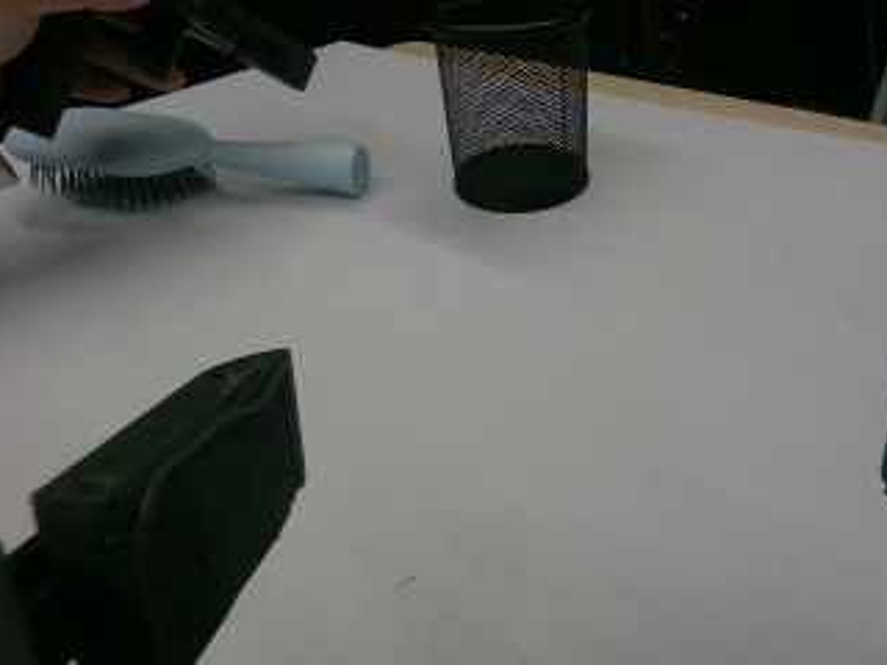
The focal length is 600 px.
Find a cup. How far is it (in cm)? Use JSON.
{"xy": [511, 103], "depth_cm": 30.3}
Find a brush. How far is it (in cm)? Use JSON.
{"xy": [159, 145], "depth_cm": 35.3}
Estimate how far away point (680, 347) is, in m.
0.249
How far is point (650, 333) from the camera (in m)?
0.256
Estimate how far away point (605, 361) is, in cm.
24.5
